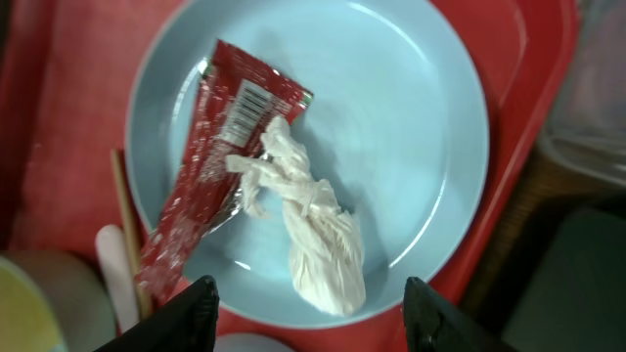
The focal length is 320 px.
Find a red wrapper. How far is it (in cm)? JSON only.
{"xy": [211, 167], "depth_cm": 15.8}
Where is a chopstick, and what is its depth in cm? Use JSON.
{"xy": [124, 215], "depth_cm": 20.0}
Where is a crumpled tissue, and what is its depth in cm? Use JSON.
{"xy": [318, 243], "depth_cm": 14.7}
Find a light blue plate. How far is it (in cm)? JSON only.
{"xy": [392, 116], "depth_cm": 16.2}
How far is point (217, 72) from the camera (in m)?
0.154
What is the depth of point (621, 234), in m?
0.149
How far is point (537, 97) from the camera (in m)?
0.141
